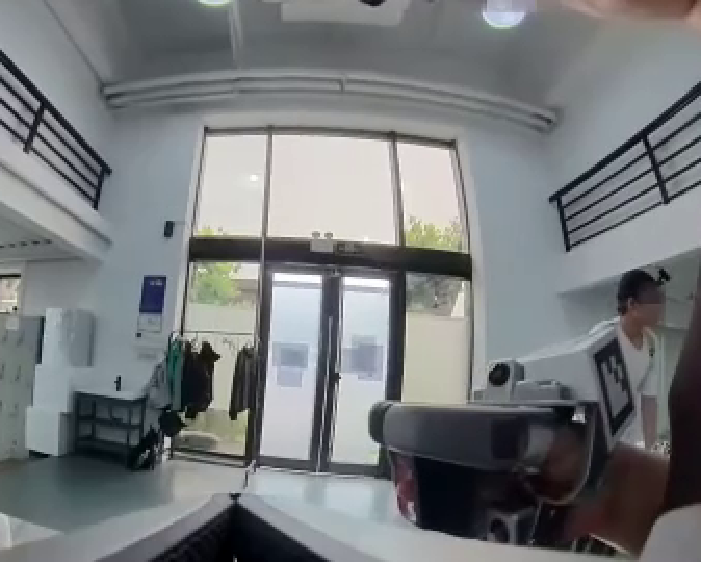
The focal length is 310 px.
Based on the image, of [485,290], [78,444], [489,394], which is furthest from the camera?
[485,290]

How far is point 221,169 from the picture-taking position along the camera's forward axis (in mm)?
3983

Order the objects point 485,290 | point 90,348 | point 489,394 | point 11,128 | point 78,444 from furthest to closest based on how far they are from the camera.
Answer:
point 485,290, point 90,348, point 78,444, point 11,128, point 489,394

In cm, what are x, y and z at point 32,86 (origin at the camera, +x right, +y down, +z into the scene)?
(-270.2, -210.2, 180.9)

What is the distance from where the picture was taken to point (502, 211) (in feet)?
14.207

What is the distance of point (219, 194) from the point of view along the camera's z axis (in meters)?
3.867

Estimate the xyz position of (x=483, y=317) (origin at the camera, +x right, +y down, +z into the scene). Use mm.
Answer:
(1602, 392, 3921)

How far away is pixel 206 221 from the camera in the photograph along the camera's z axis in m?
3.720

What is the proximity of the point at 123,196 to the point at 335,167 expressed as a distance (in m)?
2.822

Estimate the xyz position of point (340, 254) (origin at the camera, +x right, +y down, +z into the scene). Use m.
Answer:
(-0.119, -0.313, 3.921)

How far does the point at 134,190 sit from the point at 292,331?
2.725 m

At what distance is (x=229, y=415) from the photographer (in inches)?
105.73

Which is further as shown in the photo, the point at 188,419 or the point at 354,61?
the point at 354,61

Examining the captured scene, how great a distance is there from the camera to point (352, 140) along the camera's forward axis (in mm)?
4544

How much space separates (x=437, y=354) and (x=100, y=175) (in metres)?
4.850

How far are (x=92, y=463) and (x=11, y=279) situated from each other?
3158mm

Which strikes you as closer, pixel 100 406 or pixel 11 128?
pixel 11 128

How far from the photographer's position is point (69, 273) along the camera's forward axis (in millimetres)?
2874

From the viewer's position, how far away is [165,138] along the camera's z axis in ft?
11.997

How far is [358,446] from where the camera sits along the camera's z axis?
3.444 metres

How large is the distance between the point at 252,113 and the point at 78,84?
2.287 m

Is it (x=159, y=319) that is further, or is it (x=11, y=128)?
(x=159, y=319)

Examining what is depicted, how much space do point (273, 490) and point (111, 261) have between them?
3.253 m
